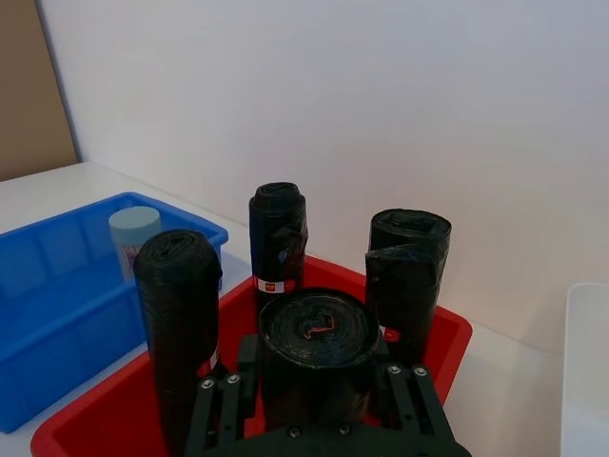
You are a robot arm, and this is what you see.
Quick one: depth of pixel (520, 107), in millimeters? I'd say 296 mm.
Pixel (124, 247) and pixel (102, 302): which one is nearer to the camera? It's pixel (102, 302).
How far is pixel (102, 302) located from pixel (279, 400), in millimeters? My estimate is 215 mm.
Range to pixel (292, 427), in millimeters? That's 111 mm.
